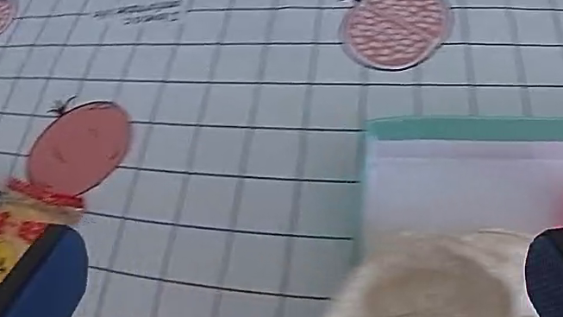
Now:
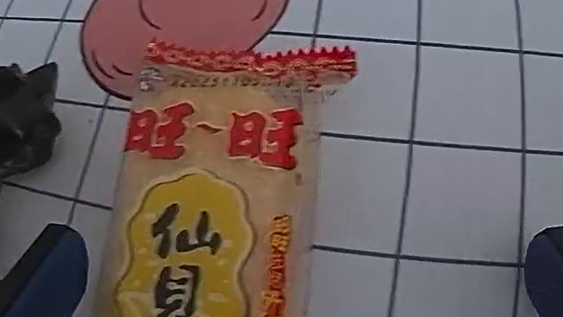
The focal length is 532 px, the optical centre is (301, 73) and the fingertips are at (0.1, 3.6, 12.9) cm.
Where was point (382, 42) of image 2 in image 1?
[169, 172]
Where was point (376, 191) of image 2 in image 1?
[151, 250]
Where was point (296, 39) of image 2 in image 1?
[128, 171]
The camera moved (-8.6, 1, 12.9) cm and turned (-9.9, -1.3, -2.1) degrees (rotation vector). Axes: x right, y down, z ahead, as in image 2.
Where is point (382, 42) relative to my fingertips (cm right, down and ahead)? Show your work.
In image 1: (169, 172)
Lens distortion: small
With the camera's turn undone = (169, 172) rotated by (9.9, 1.3, 2.1) degrees = (182, 74)
Shift in x = 182 − 382 = -200 px
Pixels from centre = 182 − 301 = -119 px
Depth = (focal length × move right − pixels from centre × move ahead) / shift = (532 × (-8.6) − (-119) × 12.9) / (-200) = (-4575.2 − (-1535.1)) / (-200) = -3040.1 / (-200) = 15.2 cm
Right of the camera = (x − centre x) × depth / focal length = (382 − 301) × 15.2 / 532 = 2.3 cm
Down from the camera = (y − centre y) × depth / focal length = (42 − 73) × 15.2 / 532 = -0.9 cm
From the fingertips = (right, down, depth) − fingertips = (2.3, -0.9, 15.2) − (0.1, 3.6, 12.9) = (2.2, -4.5, 2.3) cm
Would the fingertips close on that exact spot? no
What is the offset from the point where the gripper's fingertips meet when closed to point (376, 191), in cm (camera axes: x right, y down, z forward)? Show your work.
In image 1: (151, 250)
Lens distortion: too large to triangulate
Estimated depth ≈ 12.7 cm
Right of the camera = (x − centre x) × depth / focal length = (376 − 301) × 12.7 / 532 = 1.8 cm
Down from the camera = (y − centre y) × depth / focal length = (191 − 73) × 12.7 / 532 = 2.8 cm
From the fingertips = (right, down, depth) − fingertips = (1.8, 2.8, 12.7) − (0.1, 3.6, 12.9) = (1.7, -0.8, -0.2) cm
Would the fingertips close on that exact spot? yes
